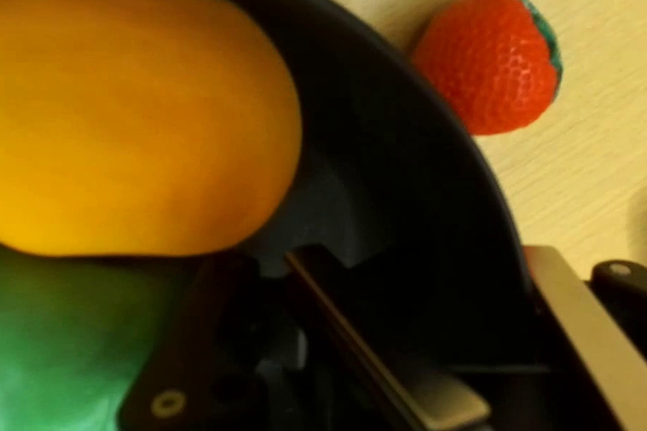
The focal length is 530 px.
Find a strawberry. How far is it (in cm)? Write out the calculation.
Pixel: (485, 55)
Edges: (449, 6), (540, 115)
Size in the image = √((540 - 449)² + (115 - 6)²) = 142 px
Actual size ≈ 4.3 cm
Distance from the camera = focal length · actual size / size in the image = 530 · 4.3 / 142 = 16.0 cm
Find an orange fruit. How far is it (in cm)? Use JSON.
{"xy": [114, 113], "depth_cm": 9.8}
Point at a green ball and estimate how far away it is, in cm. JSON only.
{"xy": [14, 332], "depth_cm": 10.6}
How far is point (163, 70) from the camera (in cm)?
9.9
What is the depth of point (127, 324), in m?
0.115
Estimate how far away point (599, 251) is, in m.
0.258
